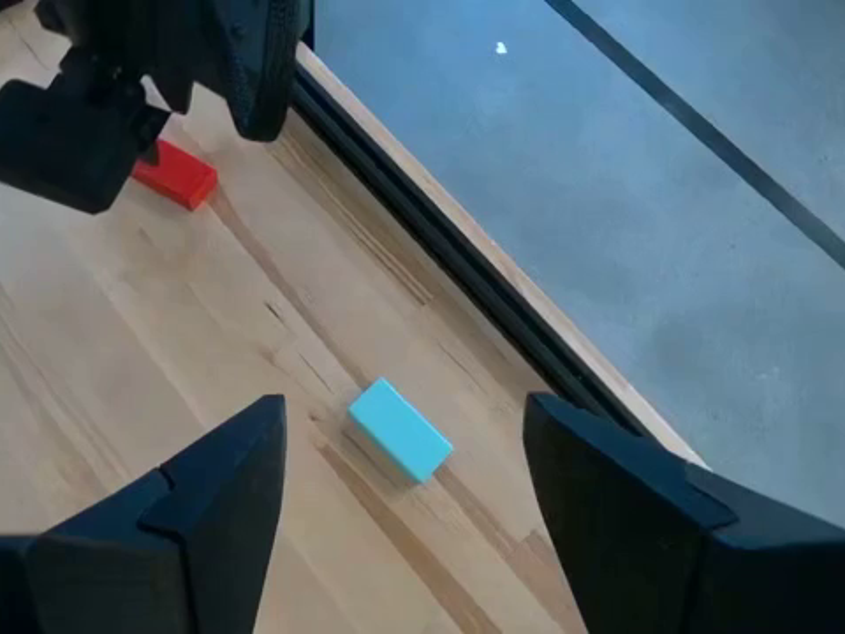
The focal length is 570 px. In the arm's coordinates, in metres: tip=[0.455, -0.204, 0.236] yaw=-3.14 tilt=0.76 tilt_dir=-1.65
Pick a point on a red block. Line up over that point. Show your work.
Red block: at (183, 178)
Where the gripper would land: (344, 508)
Gap right in the picture: about -0.111 m
Gap up in the picture: about 0.205 m
Picture right, in the arm's axes = (cos(yaw), sin(yaw)) = (cos(-3.14), sin(-3.14)) = (-1.000, -0.002)
Picture up, in the arm's axes = (-sin(yaw), cos(yaw)) = (0.002, -1.000)
Move = gap right * picture right + gap up * picture up = -0.111 * (-1.000, -0.002) + 0.205 * (0.002, -1.000) = (0.111, -0.205) m
Goal = tip + move = (0.455, -0.204) + (0.111, -0.205) = (0.566, -0.409) m
Distance to move = sqrt(0.111^2 + (-0.205)^2) = 0.233 m
Lined up already (within 0.02 m)? 0.233 >= 0.02, so no
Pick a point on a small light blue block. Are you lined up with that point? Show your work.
Small light blue block: at (400, 430)
Where the gripper would land: (344, 508)
Gap right in the picture: about 0.031 m
Gap up in the picture: about 0.042 m
Picture right, in the arm's axes = (cos(yaw), sin(yaw)) = (cos(-3.14), sin(-3.14)) = (-1.000, -0.002)
Picture up, in the arm's axes = (-sin(yaw), cos(yaw)) = (0.002, -1.000)
Move = gap right * picture right + gap up * picture up = 0.031 * (-1.000, -0.002) + 0.042 * (0.002, -1.000) = (-0.031, -0.042) m
Goal = tip + move = (0.455, -0.204) + (-0.031, -0.042) = (0.424, -0.246) m
Distance to move = sqrt((-0.031)^2 + (-0.042)^2) = 0.052 m
Lined up (within 0.02 m)? 0.052 >= 0.02, so no
